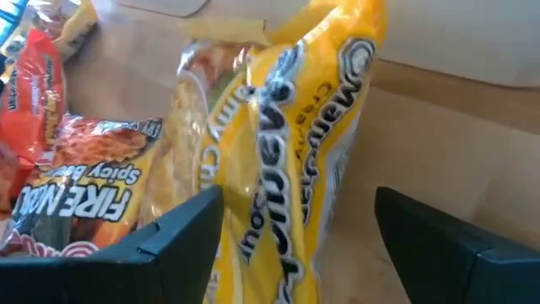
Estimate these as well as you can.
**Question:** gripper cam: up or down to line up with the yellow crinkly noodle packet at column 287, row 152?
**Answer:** up

